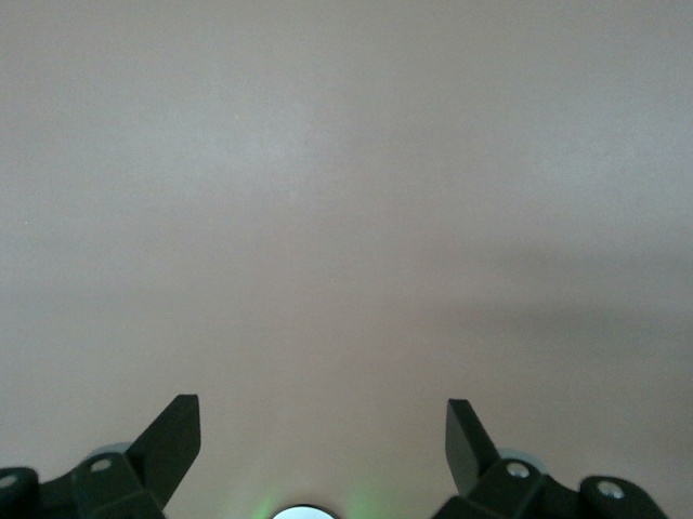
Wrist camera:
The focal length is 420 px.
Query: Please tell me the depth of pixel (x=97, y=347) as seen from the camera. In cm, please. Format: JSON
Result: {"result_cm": 68.4}
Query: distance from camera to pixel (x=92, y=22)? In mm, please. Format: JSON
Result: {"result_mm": 605}
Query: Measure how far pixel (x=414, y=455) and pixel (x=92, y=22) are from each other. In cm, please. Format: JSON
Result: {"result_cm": 81.9}
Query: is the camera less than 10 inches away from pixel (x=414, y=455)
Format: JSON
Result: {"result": false}
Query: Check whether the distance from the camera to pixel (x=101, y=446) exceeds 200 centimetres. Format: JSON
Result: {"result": false}
